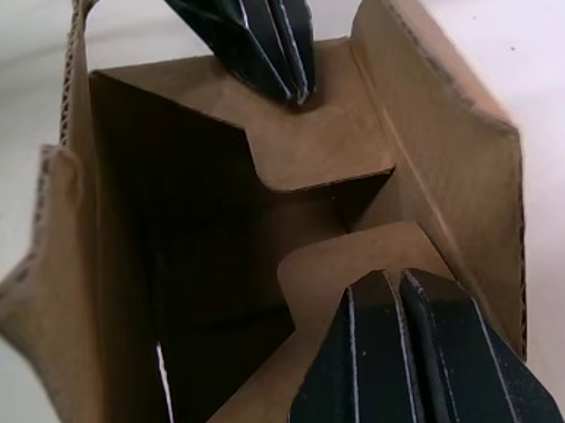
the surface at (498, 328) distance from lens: 89 millimetres
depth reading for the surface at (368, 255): 112 millimetres
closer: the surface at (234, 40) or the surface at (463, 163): The surface at (463, 163)
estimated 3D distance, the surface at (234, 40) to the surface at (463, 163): 62 millimetres
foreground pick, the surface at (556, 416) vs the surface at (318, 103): The surface at (556, 416)
